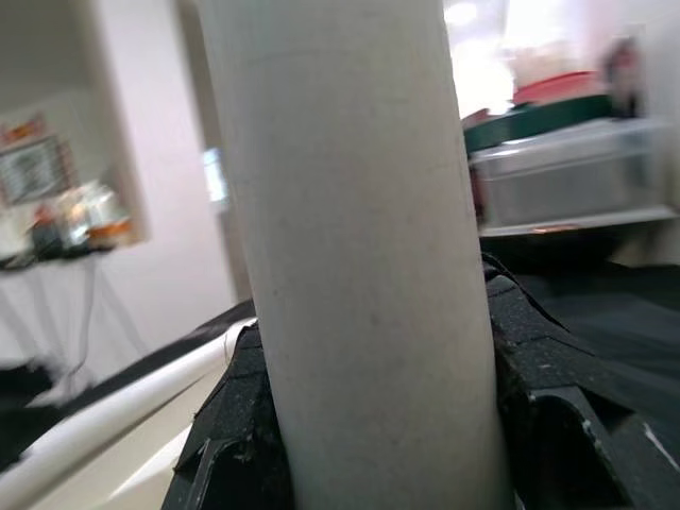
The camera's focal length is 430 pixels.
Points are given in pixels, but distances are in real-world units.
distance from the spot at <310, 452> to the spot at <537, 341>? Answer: 1.5 inches
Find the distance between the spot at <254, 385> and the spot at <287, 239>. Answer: 1.0 inches
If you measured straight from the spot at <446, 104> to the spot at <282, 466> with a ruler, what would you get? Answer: 2.3 inches
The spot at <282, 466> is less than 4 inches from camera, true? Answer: yes
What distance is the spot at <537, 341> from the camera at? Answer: 2.6 inches
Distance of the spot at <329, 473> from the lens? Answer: 2.4 inches
